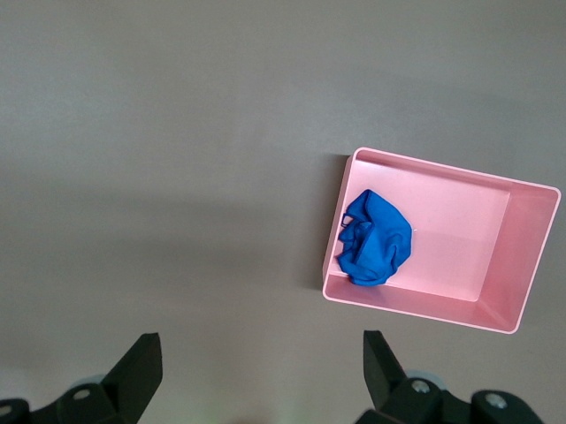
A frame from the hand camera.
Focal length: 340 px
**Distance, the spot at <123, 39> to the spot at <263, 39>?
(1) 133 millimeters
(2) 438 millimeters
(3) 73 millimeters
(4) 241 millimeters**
4

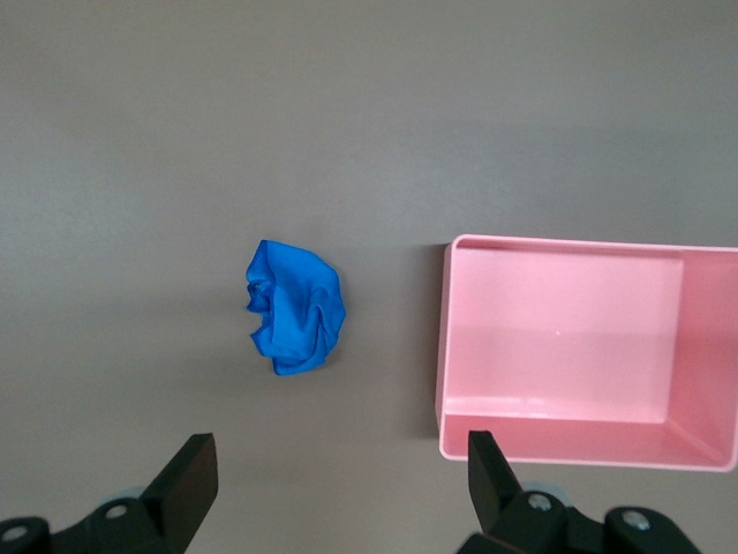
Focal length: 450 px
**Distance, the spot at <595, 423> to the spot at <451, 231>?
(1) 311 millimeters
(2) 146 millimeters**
1

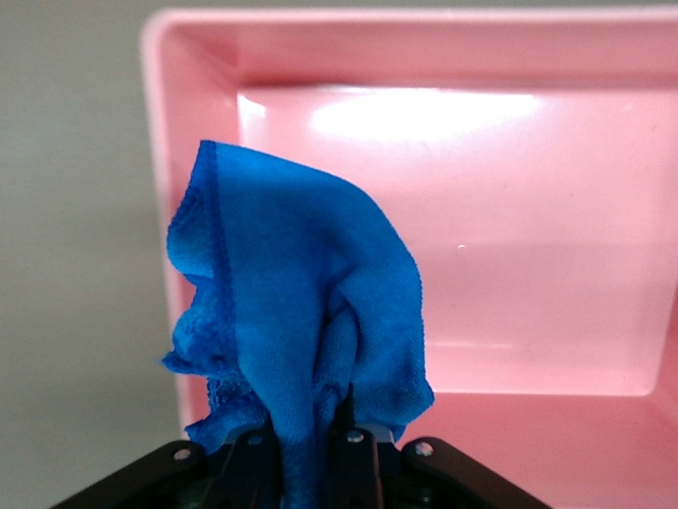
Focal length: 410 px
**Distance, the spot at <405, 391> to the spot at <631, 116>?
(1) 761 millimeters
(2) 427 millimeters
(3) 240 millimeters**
3

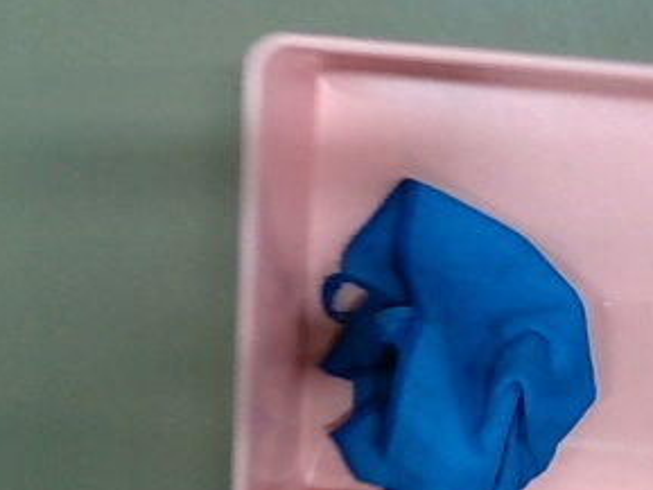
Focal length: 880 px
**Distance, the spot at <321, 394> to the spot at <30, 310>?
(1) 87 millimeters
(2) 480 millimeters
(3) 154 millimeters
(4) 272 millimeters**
3

